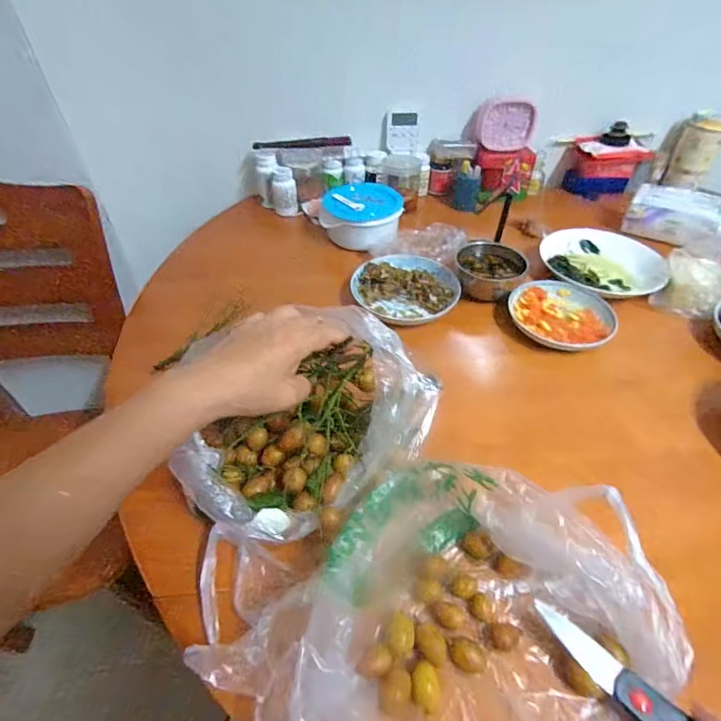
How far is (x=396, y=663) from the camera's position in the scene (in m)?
0.331

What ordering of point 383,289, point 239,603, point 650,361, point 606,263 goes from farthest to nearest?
point 606,263
point 383,289
point 650,361
point 239,603

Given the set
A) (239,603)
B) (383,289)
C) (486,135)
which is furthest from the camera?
(486,135)

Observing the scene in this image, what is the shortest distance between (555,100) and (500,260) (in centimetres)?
57.7

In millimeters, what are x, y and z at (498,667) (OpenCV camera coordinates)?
(114, 254, 340)

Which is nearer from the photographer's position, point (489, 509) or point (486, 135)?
point (489, 509)

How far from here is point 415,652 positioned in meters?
0.338

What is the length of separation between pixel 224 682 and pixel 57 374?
1.198 meters

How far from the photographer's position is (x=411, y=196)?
94.6 cm

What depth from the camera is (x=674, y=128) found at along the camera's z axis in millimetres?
976

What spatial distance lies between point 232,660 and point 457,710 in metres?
0.173

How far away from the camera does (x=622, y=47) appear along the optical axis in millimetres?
904

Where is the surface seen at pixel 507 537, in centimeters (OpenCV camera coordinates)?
(13.5, 16.3, 37.7)

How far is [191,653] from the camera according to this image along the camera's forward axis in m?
0.315

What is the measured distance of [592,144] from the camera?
0.940 m

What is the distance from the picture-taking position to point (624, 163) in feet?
3.141

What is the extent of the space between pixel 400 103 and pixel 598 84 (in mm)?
468

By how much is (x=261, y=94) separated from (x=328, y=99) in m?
0.145

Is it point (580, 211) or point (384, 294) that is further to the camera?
point (580, 211)

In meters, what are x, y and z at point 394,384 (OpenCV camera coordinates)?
(0.033, 0.023, 0.389)

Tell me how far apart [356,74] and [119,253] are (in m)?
0.629

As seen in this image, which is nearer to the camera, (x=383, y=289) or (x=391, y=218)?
(x=383, y=289)

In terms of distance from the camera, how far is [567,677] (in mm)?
335
